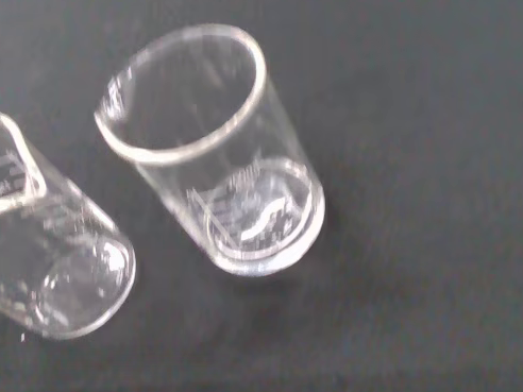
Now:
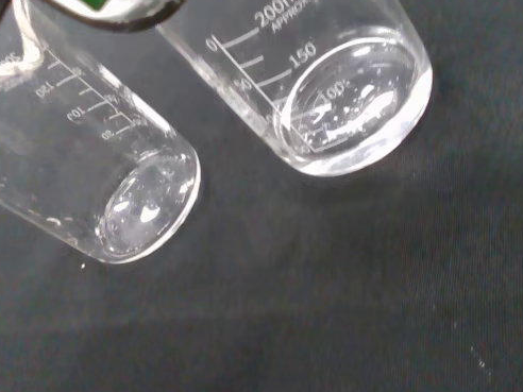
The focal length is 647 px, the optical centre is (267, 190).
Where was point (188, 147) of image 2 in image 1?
[126, 239]
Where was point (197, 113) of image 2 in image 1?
[125, 205]
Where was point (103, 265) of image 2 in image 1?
[44, 339]
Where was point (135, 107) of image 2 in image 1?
[89, 209]
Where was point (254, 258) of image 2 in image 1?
[190, 337]
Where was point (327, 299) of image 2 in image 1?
[254, 371]
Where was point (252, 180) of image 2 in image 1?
[183, 270]
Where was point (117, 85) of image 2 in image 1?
[77, 192]
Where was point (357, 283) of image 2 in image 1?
[276, 359]
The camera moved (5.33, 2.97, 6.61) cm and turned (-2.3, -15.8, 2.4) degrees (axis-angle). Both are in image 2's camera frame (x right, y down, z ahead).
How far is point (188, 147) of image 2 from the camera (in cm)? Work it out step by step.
Match in image 1: (126, 239)
Lens distortion: small
With the camera's turn undone = (126, 239) rotated by (2.3, 15.8, -2.4) degrees = (308, 214)
Disparity in x = 308 − 188 = 120 px
Pixels from centre = 308 − 267 = 41 px
Depth = (focal length × move right − pixels from centre × move ahead) ÷ disparity = (647 × 5.33 − 41 × 6.61) ÷ 120 = (3448.51 − 271.01) ÷ 120 = 3177.5 ÷ 120 = 26.5 cm
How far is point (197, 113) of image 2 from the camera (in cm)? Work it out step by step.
Match in image 1: (125, 205)
Lens distortion: small
With the camera's turn undone = (125, 205) rotated by (2.3, 15.8, -2.4) degrees = (306, 181)
Disparity in x = 306 − 197 = 109 px
Pixels from centre = 306 − 267 = 39 px
Depth = (focal length × move right − pixels from centre × move ahead) ÷ disparity = (647 × 5.33 − 39 × 6.61) ÷ 109 = (3448.51 − 257.79) ÷ 109 = 3190.72 ÷ 109 = 29.3 cm
